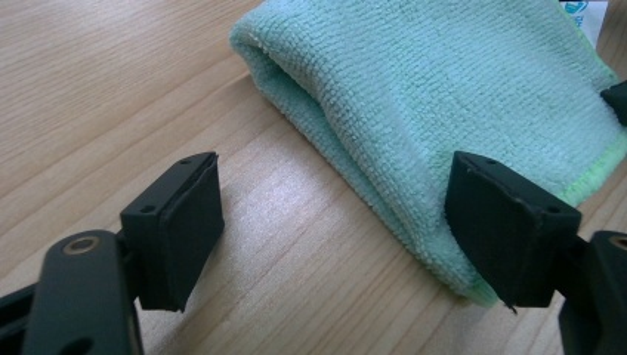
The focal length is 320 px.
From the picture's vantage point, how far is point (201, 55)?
0.131 meters

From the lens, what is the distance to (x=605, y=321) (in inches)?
2.05

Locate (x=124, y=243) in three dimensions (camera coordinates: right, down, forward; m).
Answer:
(-0.039, 0.014, 0.066)

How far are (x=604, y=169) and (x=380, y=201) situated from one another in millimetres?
71

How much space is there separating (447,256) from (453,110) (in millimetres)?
45

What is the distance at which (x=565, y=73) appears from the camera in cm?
11.0

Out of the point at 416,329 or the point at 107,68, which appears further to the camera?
the point at 107,68

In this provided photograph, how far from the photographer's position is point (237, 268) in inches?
3.86

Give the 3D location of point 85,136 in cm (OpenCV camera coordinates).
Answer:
(-8.0, -1.4, 11.2)

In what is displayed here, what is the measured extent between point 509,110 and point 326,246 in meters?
0.073

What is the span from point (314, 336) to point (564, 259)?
2.55 inches

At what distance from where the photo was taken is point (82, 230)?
99 mm

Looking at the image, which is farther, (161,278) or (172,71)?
(172,71)

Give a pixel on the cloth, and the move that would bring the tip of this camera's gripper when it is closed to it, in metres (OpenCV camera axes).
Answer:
(444, 95), offset (0.036, -0.021, -0.007)

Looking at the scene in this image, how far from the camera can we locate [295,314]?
0.094 meters

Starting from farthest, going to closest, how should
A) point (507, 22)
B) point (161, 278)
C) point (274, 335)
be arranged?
point (507, 22), point (274, 335), point (161, 278)

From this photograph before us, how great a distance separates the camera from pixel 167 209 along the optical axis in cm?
6.7

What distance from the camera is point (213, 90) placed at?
12.5 cm
